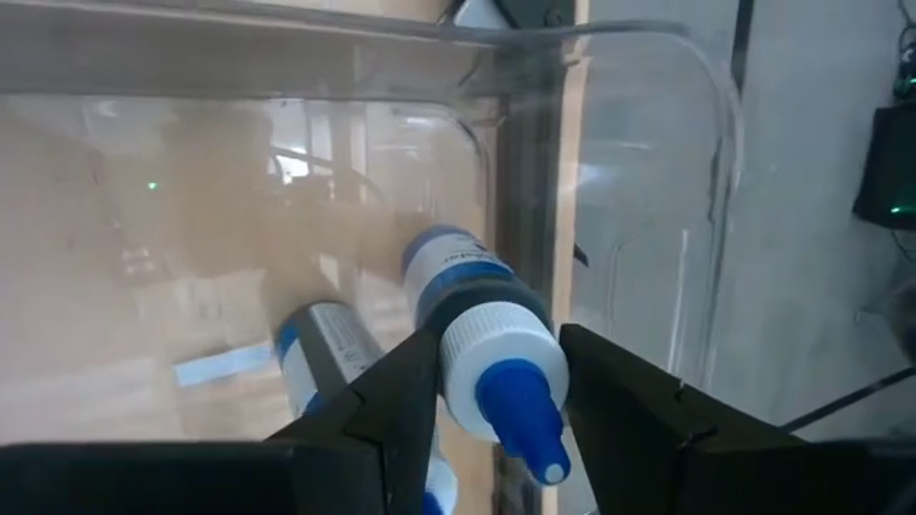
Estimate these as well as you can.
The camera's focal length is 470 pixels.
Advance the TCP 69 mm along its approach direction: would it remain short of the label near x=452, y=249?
Nope
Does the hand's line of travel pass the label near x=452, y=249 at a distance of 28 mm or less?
Yep
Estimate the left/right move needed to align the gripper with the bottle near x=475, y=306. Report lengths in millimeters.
Left 7 mm
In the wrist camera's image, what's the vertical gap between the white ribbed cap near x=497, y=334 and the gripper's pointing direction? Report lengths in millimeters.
Up 11 mm
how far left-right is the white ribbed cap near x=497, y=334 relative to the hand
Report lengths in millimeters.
Left 3 mm
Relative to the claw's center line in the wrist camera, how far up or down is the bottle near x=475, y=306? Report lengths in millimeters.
Up 11 mm
